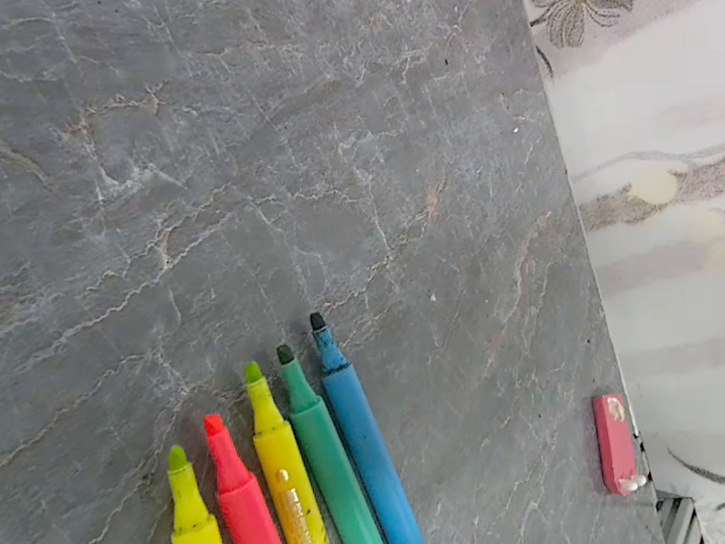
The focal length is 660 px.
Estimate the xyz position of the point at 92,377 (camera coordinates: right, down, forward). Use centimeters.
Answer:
(-8.5, 3.1, 22.4)

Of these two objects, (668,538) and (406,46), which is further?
(668,538)

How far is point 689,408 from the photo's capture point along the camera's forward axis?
676 millimetres

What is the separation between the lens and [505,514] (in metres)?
0.404

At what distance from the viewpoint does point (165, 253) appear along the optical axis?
252 millimetres

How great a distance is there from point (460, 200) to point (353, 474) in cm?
20.2

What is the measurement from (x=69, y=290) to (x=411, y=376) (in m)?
0.186

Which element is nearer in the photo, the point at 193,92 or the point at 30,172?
the point at 30,172

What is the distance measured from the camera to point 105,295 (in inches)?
9.13

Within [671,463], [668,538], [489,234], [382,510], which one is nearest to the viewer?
[382,510]

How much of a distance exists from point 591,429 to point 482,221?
0.661ft

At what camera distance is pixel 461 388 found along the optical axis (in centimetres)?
39.2

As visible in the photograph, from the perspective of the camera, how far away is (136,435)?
9.13 inches

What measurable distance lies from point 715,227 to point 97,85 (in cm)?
58.2

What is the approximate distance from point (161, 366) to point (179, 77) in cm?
10.8

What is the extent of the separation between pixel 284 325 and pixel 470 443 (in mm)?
155

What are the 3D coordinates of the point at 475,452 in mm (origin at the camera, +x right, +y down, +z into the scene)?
(69, 98, 392)

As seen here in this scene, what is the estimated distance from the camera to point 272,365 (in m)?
0.283

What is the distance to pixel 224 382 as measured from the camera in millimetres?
262

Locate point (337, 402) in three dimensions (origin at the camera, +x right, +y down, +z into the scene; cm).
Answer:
(-0.9, 5.3, 29.5)

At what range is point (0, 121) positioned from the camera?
0.215 metres

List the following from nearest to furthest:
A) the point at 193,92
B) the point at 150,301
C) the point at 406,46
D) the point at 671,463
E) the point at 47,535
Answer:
the point at 47,535 < the point at 150,301 < the point at 193,92 < the point at 406,46 < the point at 671,463

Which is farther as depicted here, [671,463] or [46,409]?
[671,463]
